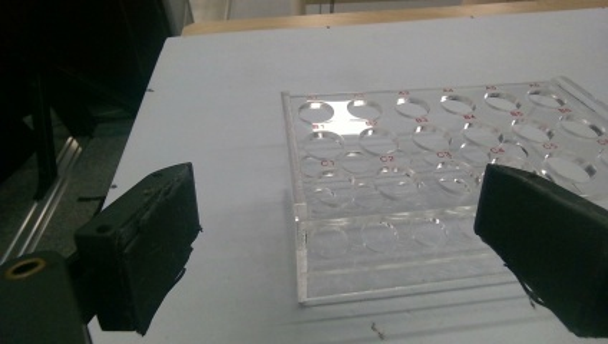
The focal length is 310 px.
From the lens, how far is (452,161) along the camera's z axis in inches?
5.17

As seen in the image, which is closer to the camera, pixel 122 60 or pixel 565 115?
pixel 565 115

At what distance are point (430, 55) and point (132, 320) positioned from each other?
370mm

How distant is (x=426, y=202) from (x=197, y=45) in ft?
1.131

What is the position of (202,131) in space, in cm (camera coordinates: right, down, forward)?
(-8.2, -3.3, 25.4)

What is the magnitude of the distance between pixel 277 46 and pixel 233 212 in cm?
24.0

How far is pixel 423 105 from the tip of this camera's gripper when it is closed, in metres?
0.075

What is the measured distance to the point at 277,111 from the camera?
10.74 inches

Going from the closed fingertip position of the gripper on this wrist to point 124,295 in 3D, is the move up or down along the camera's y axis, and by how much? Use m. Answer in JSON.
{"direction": "down", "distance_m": 0.023}

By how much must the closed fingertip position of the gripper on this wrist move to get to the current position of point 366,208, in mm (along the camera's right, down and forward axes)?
(13, 12, 4)

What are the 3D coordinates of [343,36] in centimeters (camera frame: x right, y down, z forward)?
(4.9, -16.7, 38.2)

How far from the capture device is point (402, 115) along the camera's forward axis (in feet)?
0.489

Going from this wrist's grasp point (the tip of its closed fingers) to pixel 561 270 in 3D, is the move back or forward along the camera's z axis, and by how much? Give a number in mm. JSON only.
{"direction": "back", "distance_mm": 41}

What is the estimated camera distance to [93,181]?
114.0cm

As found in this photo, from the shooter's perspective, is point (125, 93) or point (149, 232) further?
point (125, 93)

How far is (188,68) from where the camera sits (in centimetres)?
32.9

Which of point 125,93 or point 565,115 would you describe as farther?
point 125,93

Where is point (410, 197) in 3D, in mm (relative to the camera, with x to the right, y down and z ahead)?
(41, 9, 118)

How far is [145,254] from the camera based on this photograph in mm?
66

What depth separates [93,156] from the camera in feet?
4.050

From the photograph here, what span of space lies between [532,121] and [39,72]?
142.2 cm

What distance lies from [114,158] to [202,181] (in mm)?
1219

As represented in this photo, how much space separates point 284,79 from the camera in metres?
0.310

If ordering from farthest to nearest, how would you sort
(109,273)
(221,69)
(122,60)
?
1. (122,60)
2. (221,69)
3. (109,273)

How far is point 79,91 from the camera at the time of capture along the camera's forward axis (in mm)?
1234

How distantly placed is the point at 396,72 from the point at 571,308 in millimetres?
287

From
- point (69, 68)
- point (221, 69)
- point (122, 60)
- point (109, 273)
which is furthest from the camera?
point (122, 60)
